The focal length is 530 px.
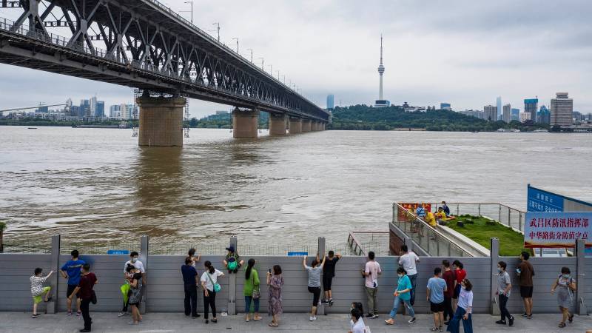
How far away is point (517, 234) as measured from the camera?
762 inches

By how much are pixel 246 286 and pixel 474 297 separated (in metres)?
5.53

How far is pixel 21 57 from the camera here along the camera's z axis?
46.4 metres

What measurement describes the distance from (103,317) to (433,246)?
31.2ft

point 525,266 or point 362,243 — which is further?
point 362,243

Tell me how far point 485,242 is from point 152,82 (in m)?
66.5

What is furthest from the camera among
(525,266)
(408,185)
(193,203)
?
(408,185)

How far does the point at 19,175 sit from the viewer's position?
47188 millimetres

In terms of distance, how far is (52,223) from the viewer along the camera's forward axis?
25.3m

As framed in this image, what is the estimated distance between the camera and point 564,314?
12008mm

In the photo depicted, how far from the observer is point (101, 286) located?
1254cm

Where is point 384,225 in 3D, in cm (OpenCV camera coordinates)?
(445, 296, 2653)

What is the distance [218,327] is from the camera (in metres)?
11.7

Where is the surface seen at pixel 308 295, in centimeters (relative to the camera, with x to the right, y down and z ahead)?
(31, 314, 1282)

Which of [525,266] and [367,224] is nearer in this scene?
[525,266]

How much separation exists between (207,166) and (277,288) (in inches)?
1824

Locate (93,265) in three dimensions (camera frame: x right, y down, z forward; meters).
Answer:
(-4.83, 2.36, 12.58)

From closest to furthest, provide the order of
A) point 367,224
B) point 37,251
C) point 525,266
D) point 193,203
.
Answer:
point 525,266, point 37,251, point 367,224, point 193,203

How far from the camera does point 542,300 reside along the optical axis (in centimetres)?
1286

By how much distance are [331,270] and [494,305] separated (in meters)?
4.05

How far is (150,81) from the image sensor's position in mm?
76562

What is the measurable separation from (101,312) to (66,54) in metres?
44.8
